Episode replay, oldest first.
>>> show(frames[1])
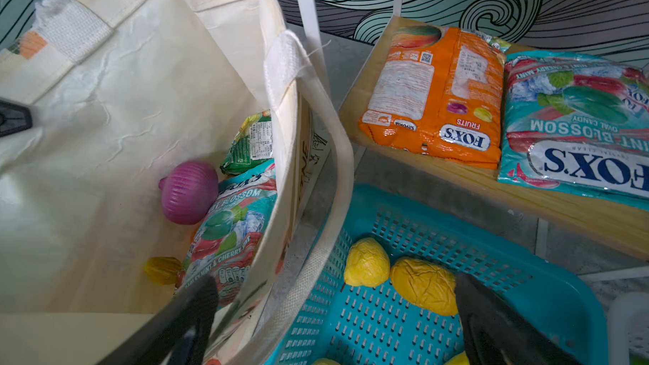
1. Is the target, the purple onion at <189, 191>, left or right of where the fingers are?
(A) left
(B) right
(A)
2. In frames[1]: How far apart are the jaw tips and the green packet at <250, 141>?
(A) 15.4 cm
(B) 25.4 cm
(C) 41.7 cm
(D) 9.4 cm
(B)
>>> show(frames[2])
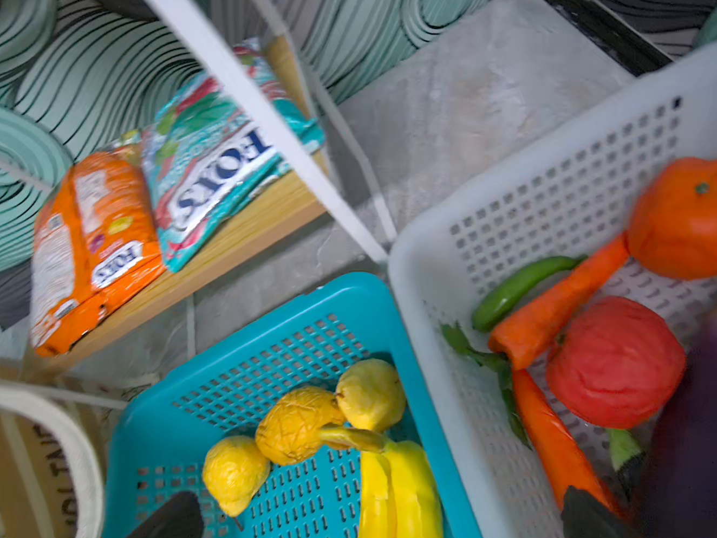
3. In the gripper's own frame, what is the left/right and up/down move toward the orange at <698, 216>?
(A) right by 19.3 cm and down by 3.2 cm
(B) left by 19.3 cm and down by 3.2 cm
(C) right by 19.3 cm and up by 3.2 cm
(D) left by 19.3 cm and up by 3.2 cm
(C)
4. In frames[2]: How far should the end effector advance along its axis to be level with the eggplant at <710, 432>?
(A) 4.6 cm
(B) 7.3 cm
(B)
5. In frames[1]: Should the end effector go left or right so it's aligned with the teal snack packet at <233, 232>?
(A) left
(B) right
(A)
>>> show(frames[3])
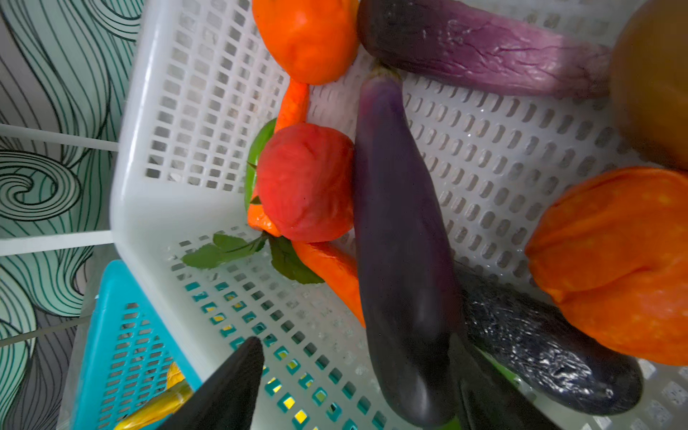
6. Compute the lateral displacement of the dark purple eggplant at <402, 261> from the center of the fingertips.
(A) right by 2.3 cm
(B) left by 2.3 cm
(A)
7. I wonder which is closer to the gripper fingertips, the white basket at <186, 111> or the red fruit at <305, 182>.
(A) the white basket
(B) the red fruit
(B)
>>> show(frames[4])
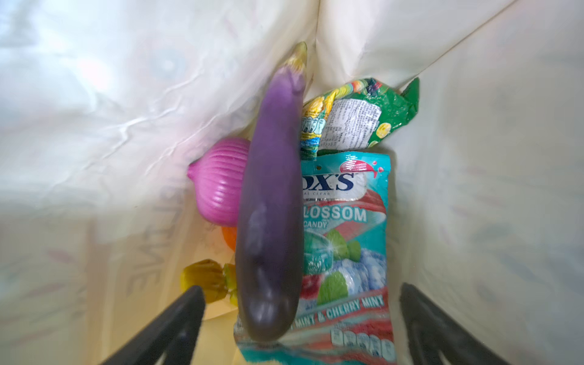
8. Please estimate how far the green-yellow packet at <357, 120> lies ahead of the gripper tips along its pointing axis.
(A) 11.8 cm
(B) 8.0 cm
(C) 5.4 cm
(A)
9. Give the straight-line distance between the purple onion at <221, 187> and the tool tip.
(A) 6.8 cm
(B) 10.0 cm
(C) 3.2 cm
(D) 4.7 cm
(B)
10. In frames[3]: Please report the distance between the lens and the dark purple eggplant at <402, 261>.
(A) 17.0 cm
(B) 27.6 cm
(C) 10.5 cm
(C)
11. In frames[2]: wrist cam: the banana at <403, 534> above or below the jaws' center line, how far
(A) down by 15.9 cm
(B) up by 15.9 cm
(A)
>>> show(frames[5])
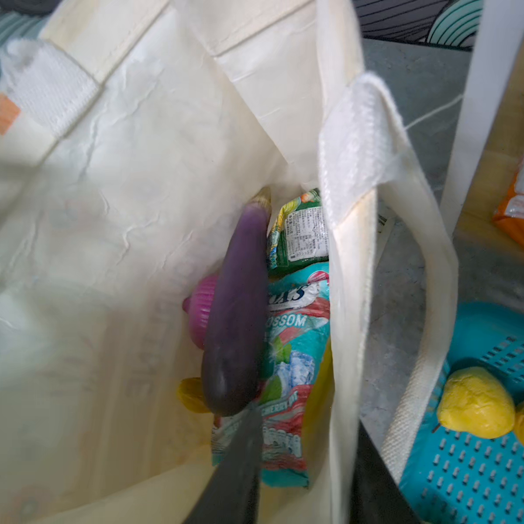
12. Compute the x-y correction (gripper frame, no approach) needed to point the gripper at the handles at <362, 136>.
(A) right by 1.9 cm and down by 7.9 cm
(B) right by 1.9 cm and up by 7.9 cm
(B)
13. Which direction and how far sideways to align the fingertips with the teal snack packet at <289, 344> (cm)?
left by 0.4 cm
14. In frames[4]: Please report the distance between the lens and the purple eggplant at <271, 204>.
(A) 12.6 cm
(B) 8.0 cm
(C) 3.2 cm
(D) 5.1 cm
(A)
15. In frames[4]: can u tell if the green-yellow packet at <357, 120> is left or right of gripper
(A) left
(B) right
(B)
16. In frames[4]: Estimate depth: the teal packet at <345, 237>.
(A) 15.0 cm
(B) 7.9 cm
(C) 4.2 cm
(A)
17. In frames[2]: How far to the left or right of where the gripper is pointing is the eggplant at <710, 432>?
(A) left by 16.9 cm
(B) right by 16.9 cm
(B)
